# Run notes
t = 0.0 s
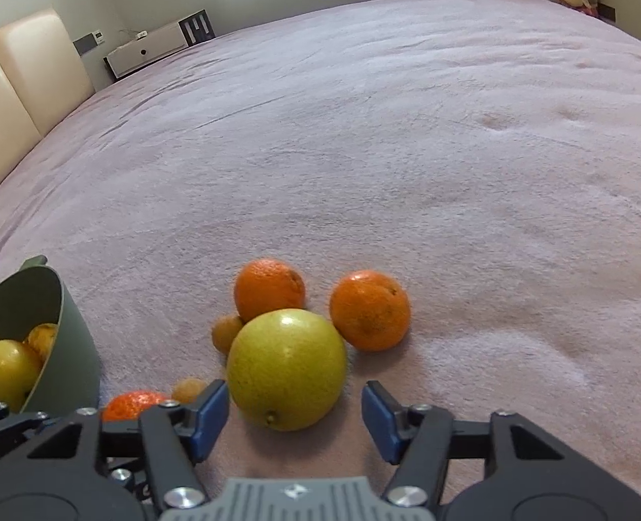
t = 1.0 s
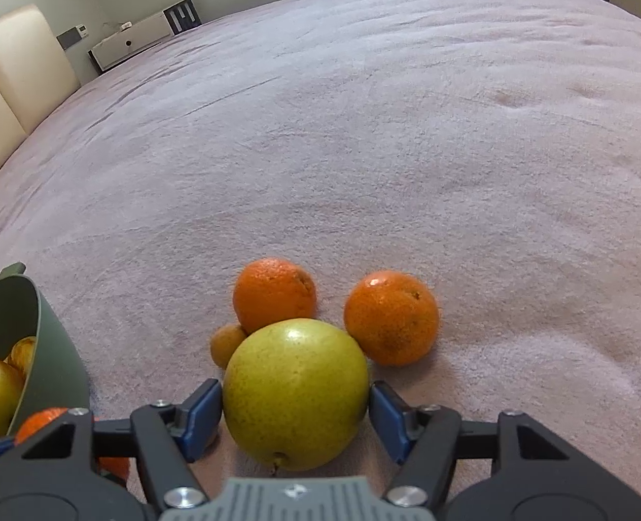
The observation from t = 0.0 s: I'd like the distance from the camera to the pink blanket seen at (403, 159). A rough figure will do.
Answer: About 34 centimetres from the camera.
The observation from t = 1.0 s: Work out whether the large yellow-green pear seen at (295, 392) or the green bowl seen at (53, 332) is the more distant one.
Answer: The green bowl is the more distant one.
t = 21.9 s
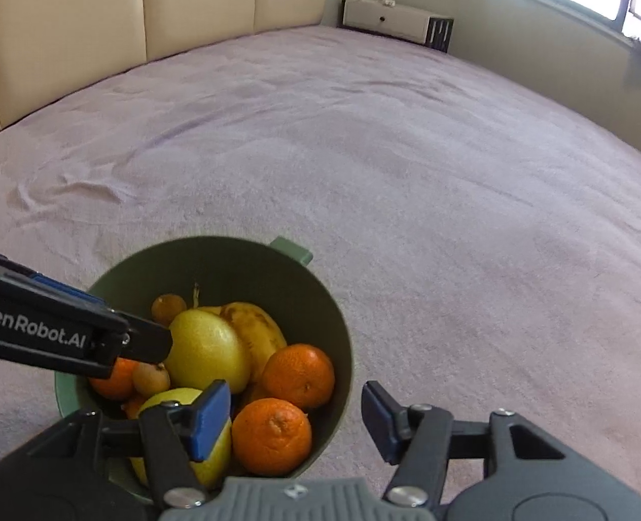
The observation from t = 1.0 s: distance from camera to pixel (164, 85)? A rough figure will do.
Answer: Its depth is about 70 centimetres.
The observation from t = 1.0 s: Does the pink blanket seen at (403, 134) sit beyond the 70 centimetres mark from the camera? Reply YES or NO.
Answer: NO
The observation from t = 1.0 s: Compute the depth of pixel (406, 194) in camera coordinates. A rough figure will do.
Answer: Roughly 26 centimetres from the viewpoint.
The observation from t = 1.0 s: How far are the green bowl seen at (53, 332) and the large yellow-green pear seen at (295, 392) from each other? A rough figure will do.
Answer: Somewhere around 17 centimetres.
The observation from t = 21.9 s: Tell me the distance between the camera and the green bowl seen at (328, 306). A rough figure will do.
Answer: It's 26 centimetres away.
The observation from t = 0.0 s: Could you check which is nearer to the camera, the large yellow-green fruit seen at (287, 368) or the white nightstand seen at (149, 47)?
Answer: It looks like the large yellow-green fruit is nearer.
